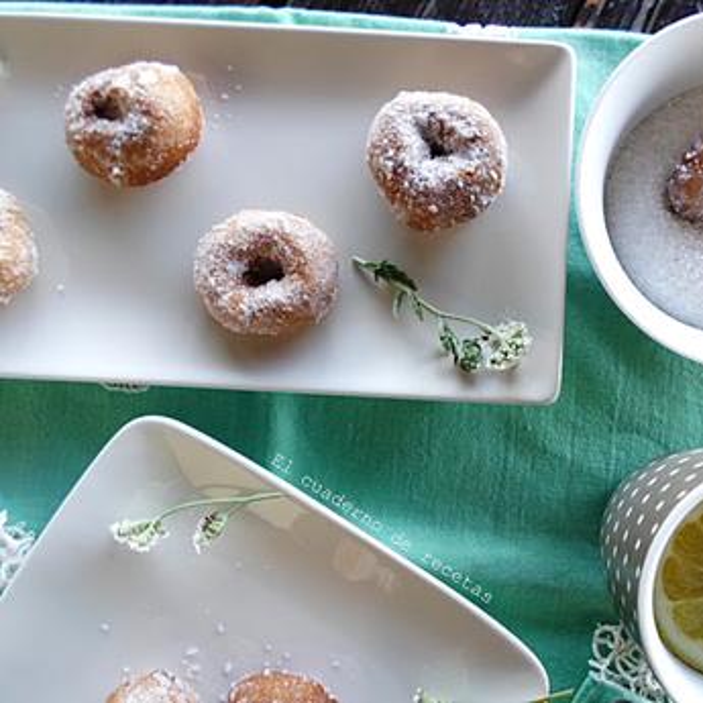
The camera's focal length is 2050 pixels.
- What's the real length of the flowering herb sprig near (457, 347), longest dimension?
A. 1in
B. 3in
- B.
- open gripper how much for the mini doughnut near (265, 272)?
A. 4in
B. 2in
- B.
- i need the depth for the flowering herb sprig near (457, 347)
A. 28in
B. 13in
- A.
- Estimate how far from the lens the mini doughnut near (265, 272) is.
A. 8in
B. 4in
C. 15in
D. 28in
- D.
